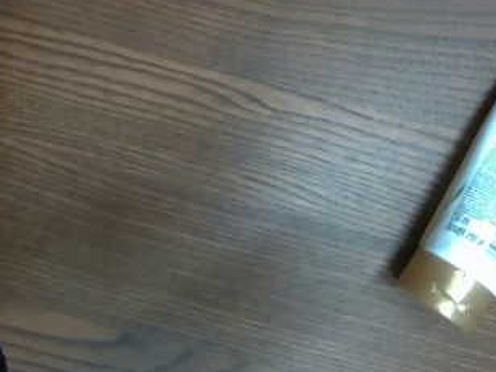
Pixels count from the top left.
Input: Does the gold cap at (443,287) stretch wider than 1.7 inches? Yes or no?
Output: no
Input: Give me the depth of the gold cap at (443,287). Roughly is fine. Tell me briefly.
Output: The gold cap at (443,287) sits 11 inches from the camera.
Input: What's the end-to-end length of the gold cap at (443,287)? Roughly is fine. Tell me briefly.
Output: The object referred to as the gold cap at (443,287) is roughly 2 inches long.
